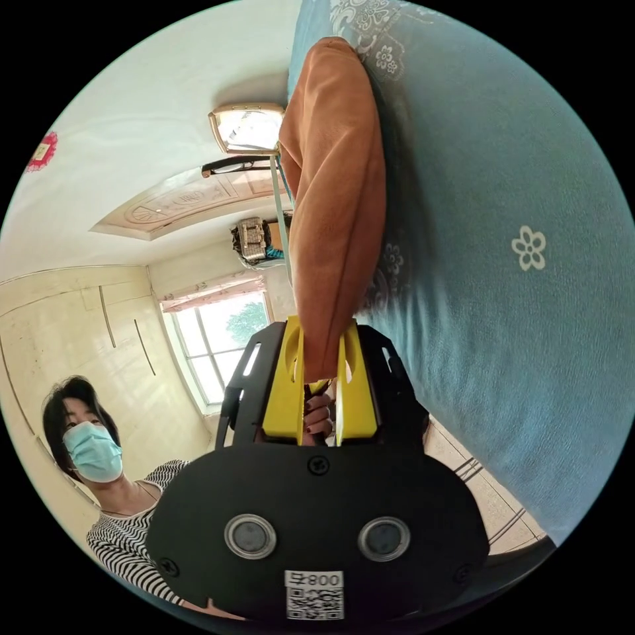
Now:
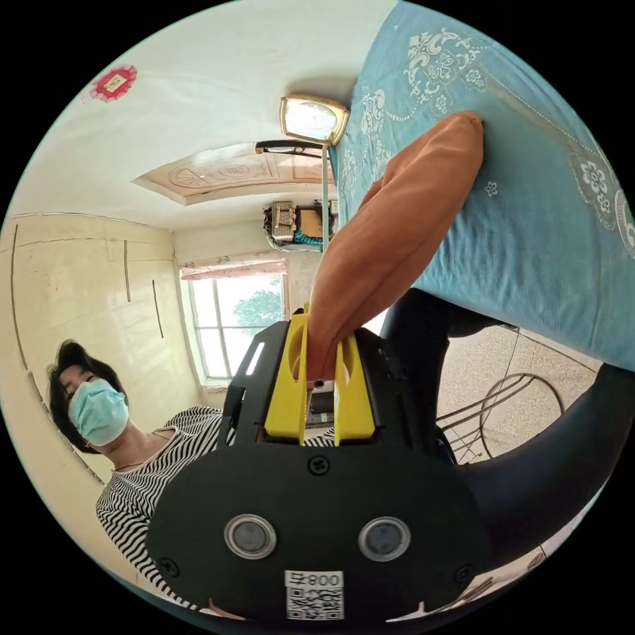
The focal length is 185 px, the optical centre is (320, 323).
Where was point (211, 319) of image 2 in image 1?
[200, 347]
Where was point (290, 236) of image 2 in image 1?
[261, 253]
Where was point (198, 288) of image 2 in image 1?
[181, 319]
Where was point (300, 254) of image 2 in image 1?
[277, 269]
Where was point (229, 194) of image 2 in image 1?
[192, 222]
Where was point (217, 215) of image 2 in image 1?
[186, 243]
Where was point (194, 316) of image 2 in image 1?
[183, 346]
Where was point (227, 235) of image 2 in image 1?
[200, 261]
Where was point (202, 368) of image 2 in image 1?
[201, 397]
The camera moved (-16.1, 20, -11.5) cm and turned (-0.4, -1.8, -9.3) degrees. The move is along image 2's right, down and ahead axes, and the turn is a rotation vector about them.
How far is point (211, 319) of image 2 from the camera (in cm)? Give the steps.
Match in image 1: (200, 347)
Lens distortion: too large to triangulate
Depth by eye ≈ 445.7 cm
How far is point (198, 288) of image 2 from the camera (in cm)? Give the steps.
Match in image 1: (181, 319)
Lens distortion: too large to triangulate
Depth by eye ≈ 413.1 cm
